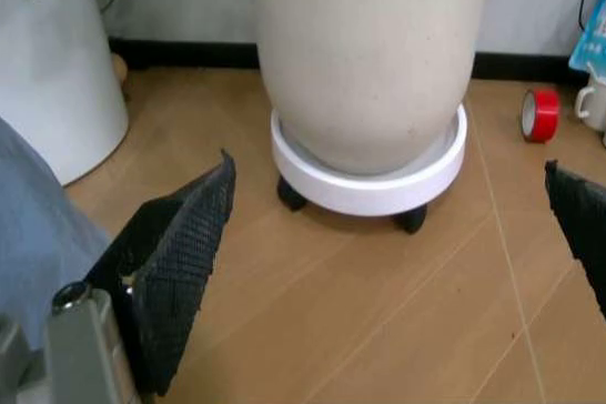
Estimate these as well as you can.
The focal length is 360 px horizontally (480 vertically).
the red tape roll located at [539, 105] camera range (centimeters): 82.0
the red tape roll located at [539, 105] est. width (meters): 0.082
